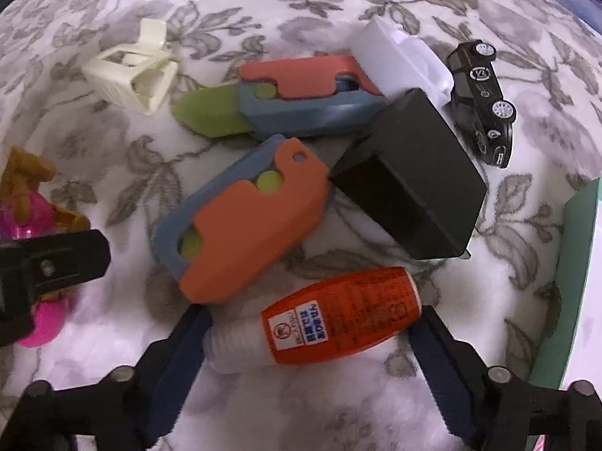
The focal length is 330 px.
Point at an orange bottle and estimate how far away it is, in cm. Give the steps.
Location: (343, 315)
Endpoints: (301, 289), (321, 361)
Span in pixels = √((321 - 301)² + (361 - 289)²) = 75 px
Actual span ≈ 2.5 cm
Depth = focal length · actual span / span in pixels = 330 · 2.5 / 75 = 11.0 cm
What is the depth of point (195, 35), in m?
0.184
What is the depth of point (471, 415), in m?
0.060
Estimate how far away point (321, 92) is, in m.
0.136
